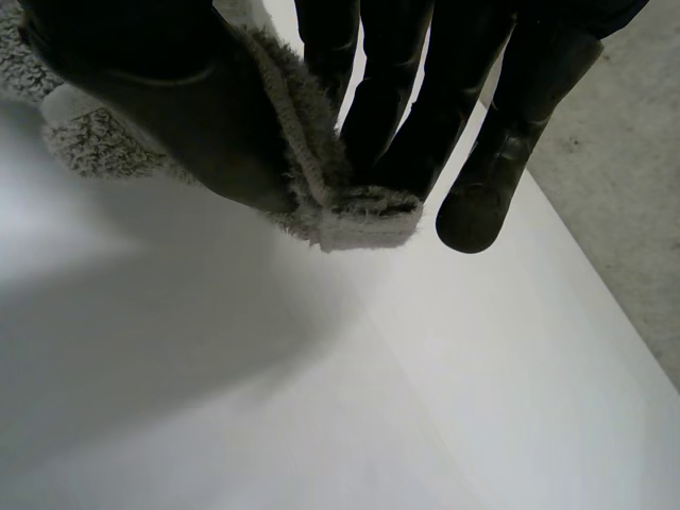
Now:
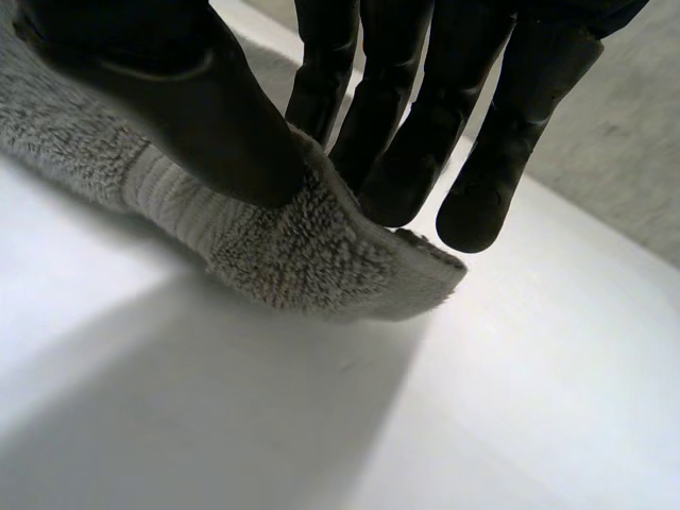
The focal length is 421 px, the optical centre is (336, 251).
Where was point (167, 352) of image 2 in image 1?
[295, 323]
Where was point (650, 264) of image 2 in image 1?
[652, 375]
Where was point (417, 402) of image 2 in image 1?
[422, 411]
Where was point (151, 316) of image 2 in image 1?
[291, 295]
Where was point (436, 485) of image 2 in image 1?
[415, 465]
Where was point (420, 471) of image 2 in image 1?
[409, 453]
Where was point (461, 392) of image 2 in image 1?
[451, 417]
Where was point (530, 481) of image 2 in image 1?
[470, 490]
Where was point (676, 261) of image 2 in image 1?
[678, 382]
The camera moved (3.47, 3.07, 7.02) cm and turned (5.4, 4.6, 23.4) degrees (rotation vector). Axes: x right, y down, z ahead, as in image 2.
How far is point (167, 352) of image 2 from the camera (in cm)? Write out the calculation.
Same point in image 1: (295, 323)
Lens distortion: small
With the camera's turn undone = (295, 323) rotated by (-5.4, -4.6, -23.4) degrees = (301, 382)
Shift in x = 301 - 167 = 134 px
Pixels from centre = 301 - 336 = -35 px
Depth = (focal length * move right - pixels from centre * move ahead) / shift = (421 * 3.47 - (-35) * 7.02) / 134 = (1460.87 - (-245.7)) / 134 = 1706.57 / 134 = 12.7 cm
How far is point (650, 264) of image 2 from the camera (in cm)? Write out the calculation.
Same point in image 1: (652, 375)
Lens distortion: small
With the camera's turn undone = (652, 375) rotated by (-5.4, -4.6, -23.4) degrees = (637, 284)
Shift in y = 284 - 264 = 20 px
Pixels from centre = 284 - 251 = 33 px
Depth = (focal length * move down - pixels from centre * move ahead) / shift = (421 * 3.07 - 33 * 7.02) / 20 = (1292.47 - 231.66) / 20 = 1060.81 / 20 = 53.0 cm
